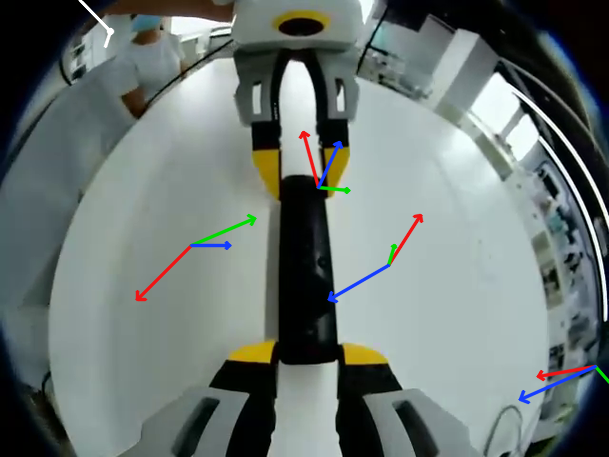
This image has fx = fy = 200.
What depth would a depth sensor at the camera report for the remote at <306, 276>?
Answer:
By my estimate, the remote at <306, 276> is 122 millimetres from the camera.
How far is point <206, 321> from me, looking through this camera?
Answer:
Seen from the camera, point <206, 321> lies at a depth of 123 millimetres.
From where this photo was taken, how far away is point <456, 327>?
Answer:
The camera sees point <456, 327> at a depth of 167 millimetres.
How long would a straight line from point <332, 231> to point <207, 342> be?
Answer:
Straight-line distance, point <332, 231> to point <207, 342>: 139 millimetres.
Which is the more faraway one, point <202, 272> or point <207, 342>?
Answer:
Between point <202, 272> and point <207, 342>, the object deeper in the scene is point <202, 272>.
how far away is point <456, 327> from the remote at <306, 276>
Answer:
A straight line from the remote at <306, 276> to point <456, 327> would be 191 millimetres long.
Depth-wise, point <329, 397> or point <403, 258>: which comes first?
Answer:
The nearer to the camera, of point <329, 397> and point <403, 258>, is point <329, 397>.
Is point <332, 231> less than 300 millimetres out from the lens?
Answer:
Yes
